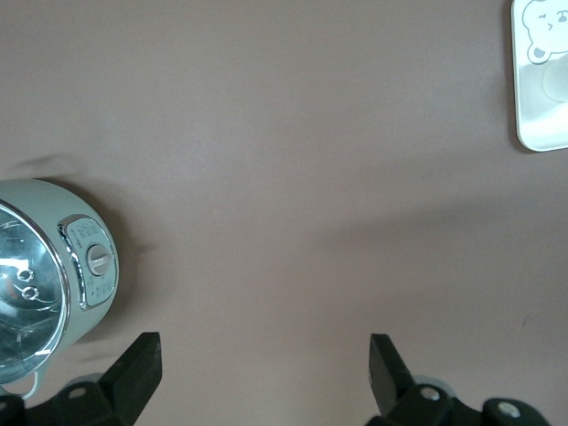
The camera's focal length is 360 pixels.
> Give me the depth of the point at [551, 158]. No need to be exact. Answer in a sentence.
From where the picture was taken, the point at [551, 158] is about 50 cm away.
> I want to know how far the point at [186, 9] is from the camera. No need to be exact. Answer in a sentence.
Seen from the camera, the point at [186, 9] lies at a depth of 48 cm.
> Work out how far the point at [419, 403] is from the camera's viewpoint. No need to be exact. Answer in a sentence.
The range from the camera to the point at [419, 403] is 10 cm.
> How far does the camera sit from the point at [305, 195]? No need to be exact. Tell me briefly.
The point at [305, 195] is at a depth of 52 cm.
> Who's farther from the camera here, the point at [217, 262] or the point at [438, 421]? Answer in a sentence.
Comparing the point at [438, 421] and the point at [217, 262], the more distant object is the point at [217, 262].
> What is the depth value of the point at [197, 157]? No need to be exact. Answer in a sentence.
Seen from the camera, the point at [197, 157] lies at a depth of 51 cm.
> What is the distance between the point at [438, 421] and the point at [186, 9], measured point to point? No need to be exact. Answer in a sentence.
As the crow flies, the point at [438, 421] to the point at [186, 9] is 54 cm.
> What is the Euclidean distance between the point at [197, 157] and the point at [305, 195]? No need to be exact. Answer in a sentence.
In the real scene, the point at [197, 157] and the point at [305, 195] are separated by 16 cm, point to point.
